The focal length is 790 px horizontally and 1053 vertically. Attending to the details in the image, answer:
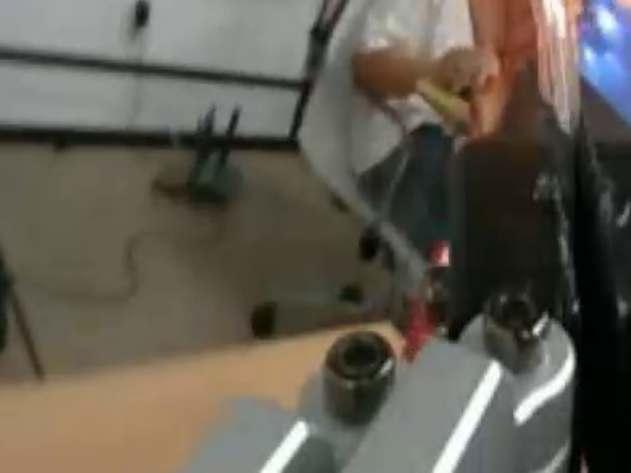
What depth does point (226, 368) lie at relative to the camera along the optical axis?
2.639 ft

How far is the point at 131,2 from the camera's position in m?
3.044

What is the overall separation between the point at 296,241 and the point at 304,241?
0.031 m

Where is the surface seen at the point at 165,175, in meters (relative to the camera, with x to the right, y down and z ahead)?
(-0.562, -0.189, 3.230)

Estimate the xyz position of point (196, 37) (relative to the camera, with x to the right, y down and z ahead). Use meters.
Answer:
(-0.460, -0.599, 3.241)

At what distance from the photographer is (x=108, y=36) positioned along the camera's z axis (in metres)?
3.055

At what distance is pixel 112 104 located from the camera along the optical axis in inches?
123.60

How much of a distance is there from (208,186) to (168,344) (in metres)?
0.841

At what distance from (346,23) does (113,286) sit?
97.1cm

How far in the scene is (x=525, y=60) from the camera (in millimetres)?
128

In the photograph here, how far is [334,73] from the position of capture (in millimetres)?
2162

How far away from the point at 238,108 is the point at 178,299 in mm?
978

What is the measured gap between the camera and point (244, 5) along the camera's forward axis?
3.287 m

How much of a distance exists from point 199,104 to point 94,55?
43.7cm

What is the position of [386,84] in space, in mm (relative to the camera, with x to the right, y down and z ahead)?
(182, -292, 2001)

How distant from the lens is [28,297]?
95.99 inches

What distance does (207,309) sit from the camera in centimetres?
260.4

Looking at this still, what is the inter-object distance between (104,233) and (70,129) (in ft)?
1.510
